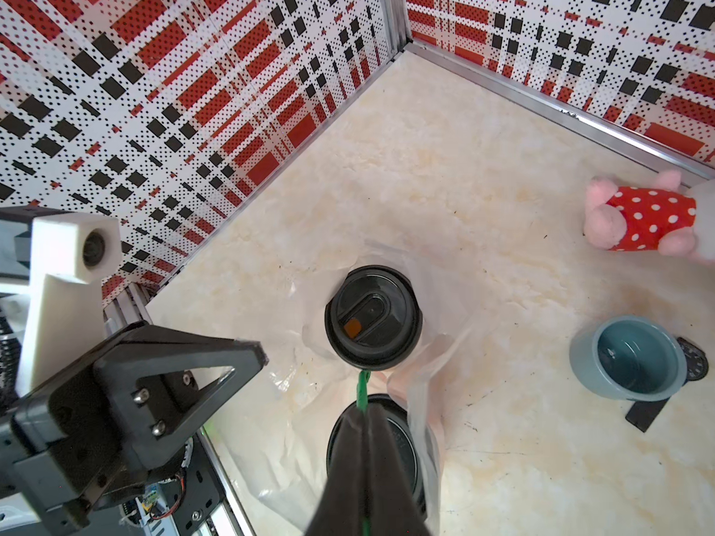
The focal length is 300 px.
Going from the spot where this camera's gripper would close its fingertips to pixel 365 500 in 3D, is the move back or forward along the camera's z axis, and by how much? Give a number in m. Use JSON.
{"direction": "back", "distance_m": 0.032}

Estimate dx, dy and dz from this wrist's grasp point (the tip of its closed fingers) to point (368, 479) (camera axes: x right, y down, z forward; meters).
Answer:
(0.000, -0.005, -0.027)

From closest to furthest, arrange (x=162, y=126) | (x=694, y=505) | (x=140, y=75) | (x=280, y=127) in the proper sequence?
(x=694, y=505)
(x=140, y=75)
(x=162, y=126)
(x=280, y=127)

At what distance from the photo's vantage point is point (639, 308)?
1.191ft

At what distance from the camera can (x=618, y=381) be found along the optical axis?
13.36 inches

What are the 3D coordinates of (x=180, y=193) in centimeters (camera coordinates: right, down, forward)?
(-32.1, -12.7, 54.8)

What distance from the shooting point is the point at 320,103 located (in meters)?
0.637

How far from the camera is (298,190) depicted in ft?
1.855

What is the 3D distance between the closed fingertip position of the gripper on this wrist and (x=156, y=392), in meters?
0.143

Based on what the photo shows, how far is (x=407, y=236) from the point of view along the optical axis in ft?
1.564

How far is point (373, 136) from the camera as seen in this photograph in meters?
0.562

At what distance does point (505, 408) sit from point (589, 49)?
0.493 m

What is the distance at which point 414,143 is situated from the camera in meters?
0.533

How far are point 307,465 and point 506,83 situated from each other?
2.210ft

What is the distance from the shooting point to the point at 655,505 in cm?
30.4

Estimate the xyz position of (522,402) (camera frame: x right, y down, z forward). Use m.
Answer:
(0.201, 0.152, 0.364)

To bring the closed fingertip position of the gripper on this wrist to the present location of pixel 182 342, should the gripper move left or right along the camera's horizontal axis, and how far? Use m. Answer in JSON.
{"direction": "left", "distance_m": 0.107}

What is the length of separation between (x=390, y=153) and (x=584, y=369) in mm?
409

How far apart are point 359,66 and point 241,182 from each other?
1.128 feet

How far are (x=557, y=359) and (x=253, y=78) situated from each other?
60.9 centimetres

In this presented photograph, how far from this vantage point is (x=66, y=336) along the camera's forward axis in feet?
0.536

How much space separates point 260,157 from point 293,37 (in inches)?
8.24

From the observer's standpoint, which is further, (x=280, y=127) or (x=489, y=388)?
(x=280, y=127)

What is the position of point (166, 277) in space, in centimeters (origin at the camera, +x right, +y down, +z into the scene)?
(-39.6, 1.8, 63.1)

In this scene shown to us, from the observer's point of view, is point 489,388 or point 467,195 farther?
point 467,195

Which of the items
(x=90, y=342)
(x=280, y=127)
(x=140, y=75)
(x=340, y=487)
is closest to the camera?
(x=340, y=487)

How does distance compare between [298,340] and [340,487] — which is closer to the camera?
[340,487]
